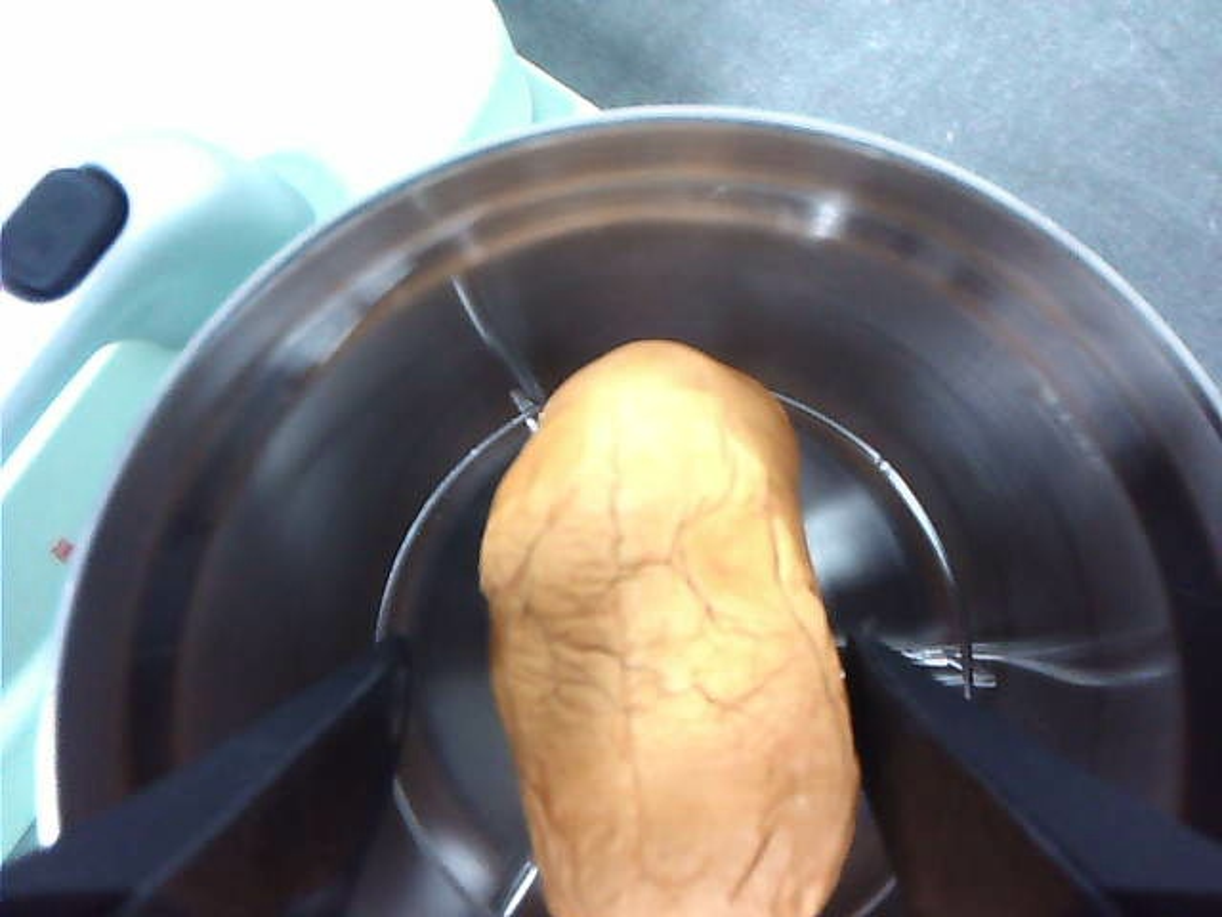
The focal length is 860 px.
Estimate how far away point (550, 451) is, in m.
0.103
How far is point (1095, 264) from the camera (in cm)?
10.2
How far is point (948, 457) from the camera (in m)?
0.142
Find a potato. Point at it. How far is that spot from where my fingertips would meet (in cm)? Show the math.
Where the fingertips would meet: at (633, 662), depth ≈ 12.3 cm
Potato: at (669, 679), depth ≈ 9.5 cm
Forward = object depth - fingertip depth = 9.5 - 12.3 = -2.8 cm
Right of the fingertips ≈ 0.4 cm
Down from the fingertips ≈ -0.5 cm
Straight-line distance = √(forward² + right² + down²) = √((-2.8)² + 0.4² + (-0.5)²) = 2.9 cm
